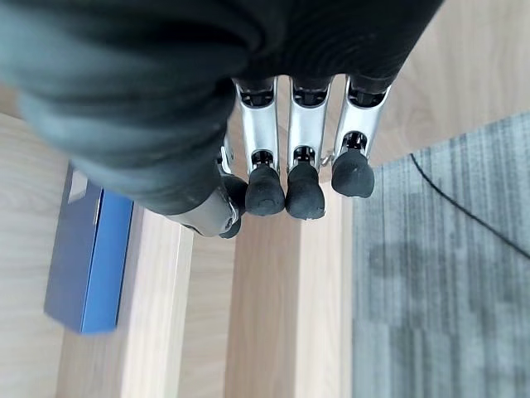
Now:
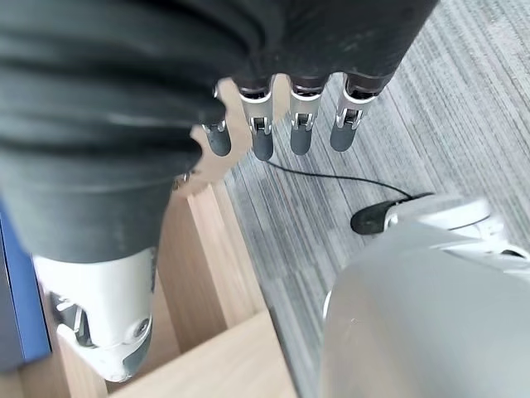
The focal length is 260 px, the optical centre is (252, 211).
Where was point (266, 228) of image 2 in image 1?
[392, 255]
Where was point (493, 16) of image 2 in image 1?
out of view
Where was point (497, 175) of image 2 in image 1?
out of view
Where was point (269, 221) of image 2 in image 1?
[401, 250]
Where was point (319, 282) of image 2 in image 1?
[449, 361]
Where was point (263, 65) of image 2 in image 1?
on the gripper
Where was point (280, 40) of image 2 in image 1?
on the gripper
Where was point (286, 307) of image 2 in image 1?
[381, 364]
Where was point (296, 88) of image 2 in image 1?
on the gripper
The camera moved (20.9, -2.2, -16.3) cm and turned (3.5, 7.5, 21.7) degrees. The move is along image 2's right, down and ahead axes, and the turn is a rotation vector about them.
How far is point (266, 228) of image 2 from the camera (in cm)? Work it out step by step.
Match in image 1: (392, 255)
Lens distortion: small
With the camera's turn undone = (392, 255) rotated by (-3.5, -7.5, -21.7) degrees = (361, 222)
Parallax in x = 361 − 266 = 95 px
Pixels from centre = 361 − 252 = 109 px
Depth = (focal length × move right − pixels from centre × move ahead) ÷ parallax = (260 × 20.9 − 109 × (-16.3)) ÷ 95 = (5434 − (-1776.7)) ÷ 95 = 7210.7 ÷ 95 = 75.9 cm
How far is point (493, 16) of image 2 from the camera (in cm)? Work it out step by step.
Match in image 1: out of view, so can't triangulate
Depth ≈ 49.4 cm
